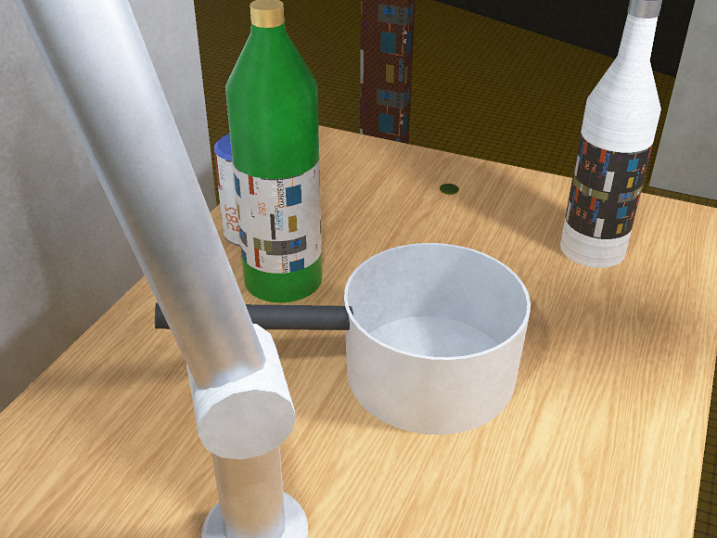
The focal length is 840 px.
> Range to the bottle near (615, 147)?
about 34.4 in
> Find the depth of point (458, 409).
about 29.2 in
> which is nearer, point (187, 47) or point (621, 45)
point (621, 45)
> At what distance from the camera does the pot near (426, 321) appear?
about 34.7 in
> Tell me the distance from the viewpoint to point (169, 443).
about 29.6 in
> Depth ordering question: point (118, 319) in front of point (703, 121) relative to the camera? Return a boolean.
true
